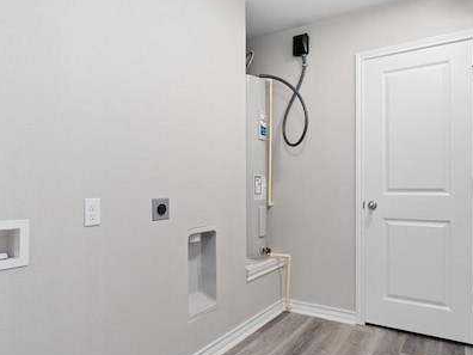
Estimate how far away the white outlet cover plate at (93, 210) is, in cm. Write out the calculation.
Endpoints: (92, 197), (92, 226)
True span ≈ 12.6 cm
Span in pixels = 226 - 197 = 29 px
Focal length ≈ 330 px
Distance = focal length · true span / span in pixels = 330 · 12.6 / 29 = 143.4 cm
